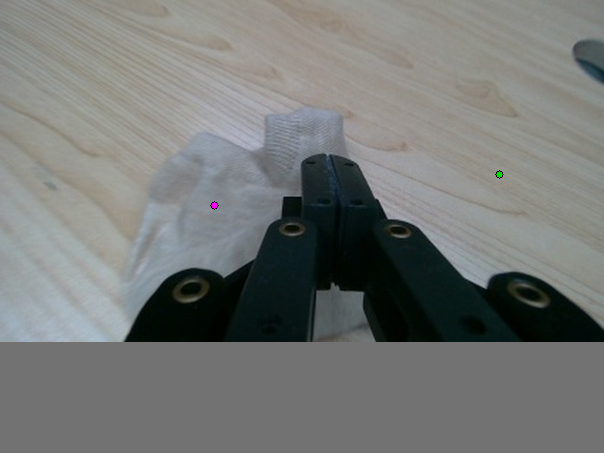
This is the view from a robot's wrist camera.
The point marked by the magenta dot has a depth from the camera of 118 millimetres.
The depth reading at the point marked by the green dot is 161 millimetres.
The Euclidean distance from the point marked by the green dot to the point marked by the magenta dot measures 143 millimetres.
